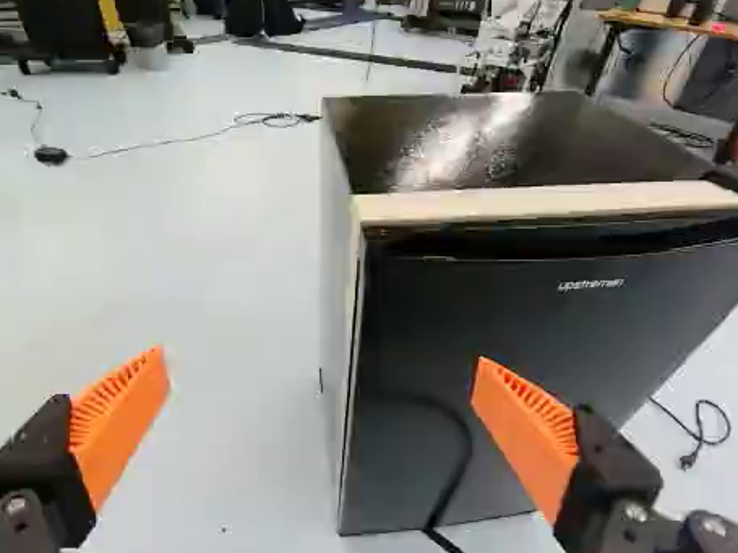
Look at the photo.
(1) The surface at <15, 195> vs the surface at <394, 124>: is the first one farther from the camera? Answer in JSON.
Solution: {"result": true}
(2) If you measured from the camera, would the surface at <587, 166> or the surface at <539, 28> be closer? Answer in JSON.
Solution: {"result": "surface at <587, 166>"}
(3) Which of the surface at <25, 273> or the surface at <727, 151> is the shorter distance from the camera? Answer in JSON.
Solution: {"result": "surface at <25, 273>"}
